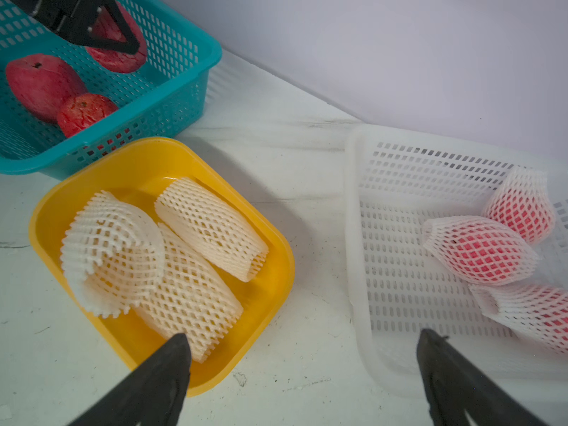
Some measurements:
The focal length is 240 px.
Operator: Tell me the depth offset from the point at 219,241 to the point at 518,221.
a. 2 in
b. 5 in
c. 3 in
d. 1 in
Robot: a
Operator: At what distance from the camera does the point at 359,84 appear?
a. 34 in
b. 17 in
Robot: b
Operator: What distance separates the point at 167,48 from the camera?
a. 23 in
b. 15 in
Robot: b
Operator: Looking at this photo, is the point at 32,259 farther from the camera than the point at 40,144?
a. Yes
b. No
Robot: b
